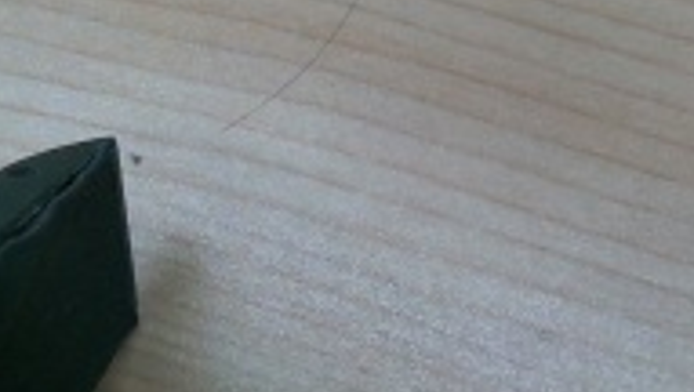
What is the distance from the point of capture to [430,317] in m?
0.10

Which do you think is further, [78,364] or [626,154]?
[626,154]

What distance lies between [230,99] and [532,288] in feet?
0.16

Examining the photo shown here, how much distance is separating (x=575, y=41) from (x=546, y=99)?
0.034 ft

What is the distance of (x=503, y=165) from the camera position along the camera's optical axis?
0.10 m

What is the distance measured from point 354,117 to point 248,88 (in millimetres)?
15

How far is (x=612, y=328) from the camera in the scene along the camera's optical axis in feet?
0.31

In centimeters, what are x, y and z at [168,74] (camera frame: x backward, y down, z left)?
(-11.3, -1.7, 2.4)

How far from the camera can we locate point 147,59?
0.11 metres

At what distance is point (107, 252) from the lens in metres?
0.08

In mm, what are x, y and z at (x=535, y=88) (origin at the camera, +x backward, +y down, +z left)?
(-106, -15, -26)

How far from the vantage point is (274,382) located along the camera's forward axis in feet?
0.31

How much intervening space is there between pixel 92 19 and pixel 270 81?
29mm

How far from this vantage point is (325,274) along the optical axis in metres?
0.10

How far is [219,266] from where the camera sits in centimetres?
10.2

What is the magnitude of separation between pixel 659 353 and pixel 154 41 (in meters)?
0.08

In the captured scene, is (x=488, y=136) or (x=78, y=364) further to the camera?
(x=488, y=136)

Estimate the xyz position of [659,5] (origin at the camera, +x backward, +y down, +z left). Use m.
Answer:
(-0.108, -0.028, -0.045)

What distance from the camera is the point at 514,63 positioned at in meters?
0.11
